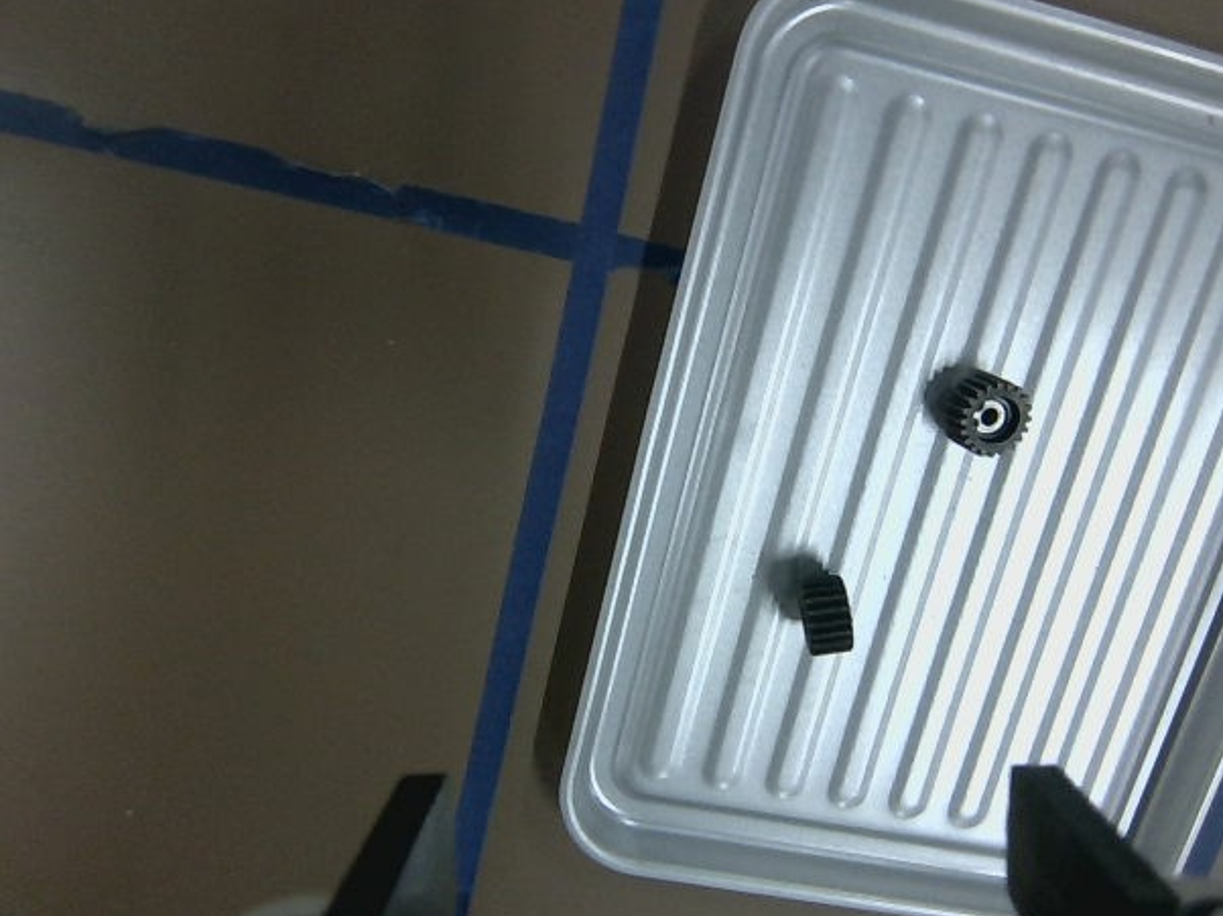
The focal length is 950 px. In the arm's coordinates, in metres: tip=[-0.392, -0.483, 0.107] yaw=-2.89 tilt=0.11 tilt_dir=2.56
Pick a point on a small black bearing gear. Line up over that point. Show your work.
Small black bearing gear: pixel (982, 411)
Spot straight below the gripper: (667, 580)
Offset right in the picture ≈ 0.086 m
Offset up in the picture ≈ 0.048 m
Picture right, in the arm's axes = (cos(yaw), sin(yaw)) = (cos(-2.89), sin(-2.89)) = (-0.969, -0.249)
Picture up, in the arm's axes = (-sin(yaw), cos(yaw)) = (0.249, -0.969)
Move = offset right × picture right + offset up × picture up = 0.086 × (-0.969, -0.249) + 0.048 × (0.249, -0.969) = (-0.071, -0.068) m
New position = tip + move = (-0.392, -0.483) + (-0.071, -0.068) = (-0.463, -0.551) m
Length of the move = √((-0.071)² + (-0.068)²) = 0.098 m
Already lined up (within 0.02 m)? 0.098 ≥ 0.02, so no
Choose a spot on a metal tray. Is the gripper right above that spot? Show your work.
Metal tray: pixel (1045, 198)
Spot straight below the gripper: (667, 580)
Offset right in the picture ≈ 0.103 m
Offset up in the picture ≈ 0.105 m
Picture right, in the arm's axes = (cos(yaw), sin(yaw)) = (cos(-2.89), sin(-2.89)) = (-0.969, -0.249)
Picture up, in the arm's axes = (-sin(yaw), cos(yaw)) = (0.249, -0.969)
Move = offset right × picture right + offset up × picture up = 0.103 × (-0.969, -0.249) + 0.105 × (0.249, -0.969) = (-0.074, -0.127) m
New position = tip + move = (-0.392, -0.483) + (-0.074, -0.127) = (-0.466, -0.610) m
Length of the move = √((-0.074)² + (-0.127)²) = 0.147 m
Lined up (within 0.02 m)? 0.147 ≥ 0.02, so no
